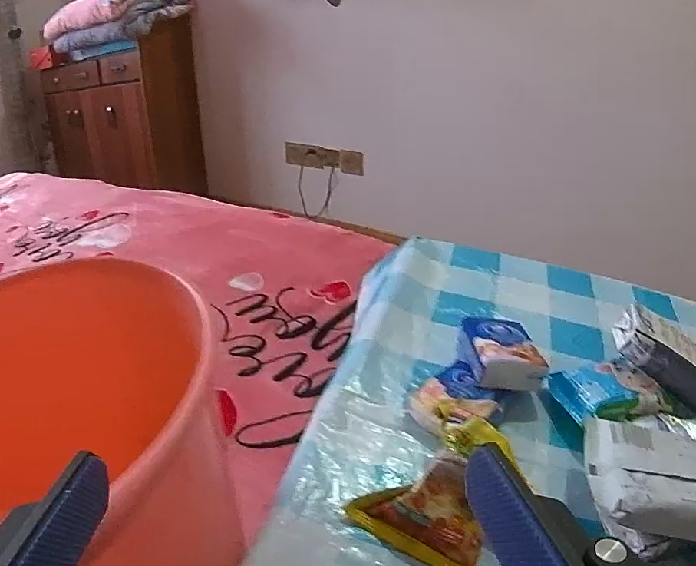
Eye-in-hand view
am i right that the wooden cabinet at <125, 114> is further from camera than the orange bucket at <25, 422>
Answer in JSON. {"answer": true}
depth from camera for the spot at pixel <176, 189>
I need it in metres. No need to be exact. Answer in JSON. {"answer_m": 2.0}
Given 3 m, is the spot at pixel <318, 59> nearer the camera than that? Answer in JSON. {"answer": true}
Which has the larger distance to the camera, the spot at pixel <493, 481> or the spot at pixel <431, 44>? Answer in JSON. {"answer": "spot at pixel <431, 44>"}
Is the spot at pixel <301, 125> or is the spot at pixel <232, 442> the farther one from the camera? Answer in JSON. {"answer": "spot at pixel <301, 125>"}
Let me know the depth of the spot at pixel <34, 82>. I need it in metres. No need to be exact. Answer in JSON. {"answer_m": 2.0}
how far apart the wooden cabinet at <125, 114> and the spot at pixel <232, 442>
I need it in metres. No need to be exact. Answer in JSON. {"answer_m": 1.8}
